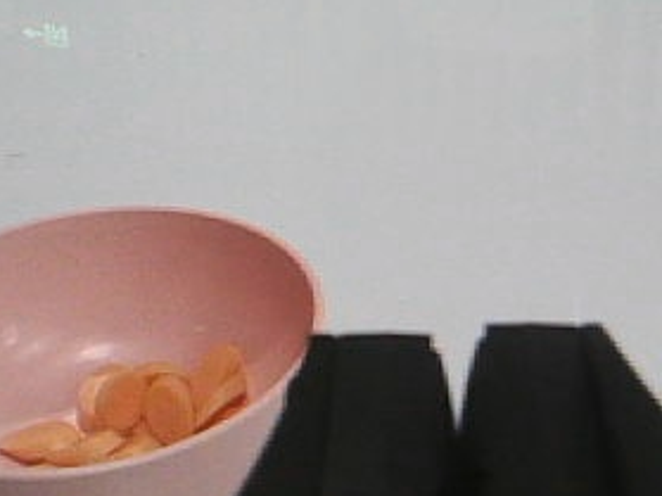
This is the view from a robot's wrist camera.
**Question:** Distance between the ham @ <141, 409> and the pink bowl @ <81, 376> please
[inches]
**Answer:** 1.4

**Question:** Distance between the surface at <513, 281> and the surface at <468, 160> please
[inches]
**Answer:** 4.3

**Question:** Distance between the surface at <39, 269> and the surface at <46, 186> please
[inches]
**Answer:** 5.9

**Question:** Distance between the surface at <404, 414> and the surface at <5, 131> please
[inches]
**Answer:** 21.1

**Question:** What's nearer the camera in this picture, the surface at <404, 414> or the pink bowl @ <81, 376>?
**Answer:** surface at <404, 414>

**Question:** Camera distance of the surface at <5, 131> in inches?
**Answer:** 23.8

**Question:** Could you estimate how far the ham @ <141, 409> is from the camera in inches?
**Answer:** 15.5

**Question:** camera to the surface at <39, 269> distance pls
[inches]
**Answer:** 16.3

